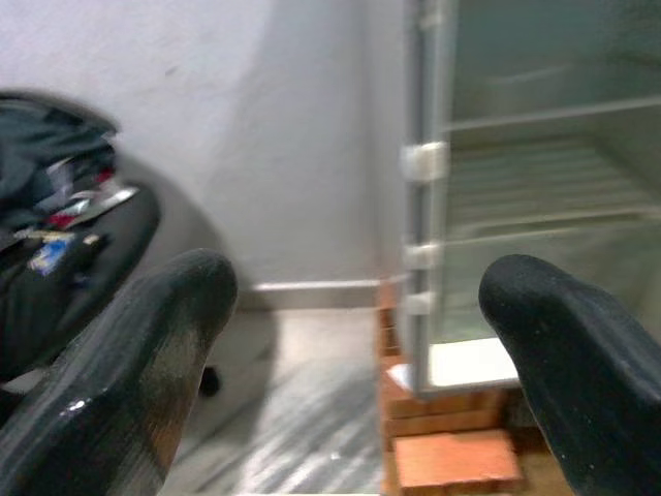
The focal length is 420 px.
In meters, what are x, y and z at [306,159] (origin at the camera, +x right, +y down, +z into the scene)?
(-0.060, -0.198, 0.936)

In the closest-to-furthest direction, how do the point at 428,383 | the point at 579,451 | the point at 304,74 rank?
the point at 579,451, the point at 428,383, the point at 304,74

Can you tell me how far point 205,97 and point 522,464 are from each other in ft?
3.19

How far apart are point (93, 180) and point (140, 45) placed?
11.24 inches

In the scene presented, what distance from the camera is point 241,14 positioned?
794 millimetres

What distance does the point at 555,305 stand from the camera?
0.07 metres

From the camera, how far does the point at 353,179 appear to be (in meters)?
0.95

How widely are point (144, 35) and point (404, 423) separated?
2.963 ft

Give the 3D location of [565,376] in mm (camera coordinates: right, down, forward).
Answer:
(40, 22, 72)

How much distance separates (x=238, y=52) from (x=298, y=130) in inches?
7.59

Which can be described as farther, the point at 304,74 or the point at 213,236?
the point at 213,236

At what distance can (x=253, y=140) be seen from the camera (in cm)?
91.9

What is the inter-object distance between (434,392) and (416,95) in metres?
0.50

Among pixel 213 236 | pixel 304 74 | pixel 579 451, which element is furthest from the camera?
pixel 213 236

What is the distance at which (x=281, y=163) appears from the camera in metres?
0.94

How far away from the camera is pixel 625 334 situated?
6.3 centimetres

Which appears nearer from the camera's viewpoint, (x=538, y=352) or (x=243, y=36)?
(x=538, y=352)

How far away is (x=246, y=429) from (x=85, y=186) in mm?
599

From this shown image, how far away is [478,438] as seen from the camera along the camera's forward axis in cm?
79.5

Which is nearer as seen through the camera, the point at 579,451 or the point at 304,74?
the point at 579,451

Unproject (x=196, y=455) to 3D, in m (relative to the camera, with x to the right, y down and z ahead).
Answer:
(-0.289, 0.437, 0.889)

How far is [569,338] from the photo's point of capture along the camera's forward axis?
0.07 metres

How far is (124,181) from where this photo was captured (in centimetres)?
86.2
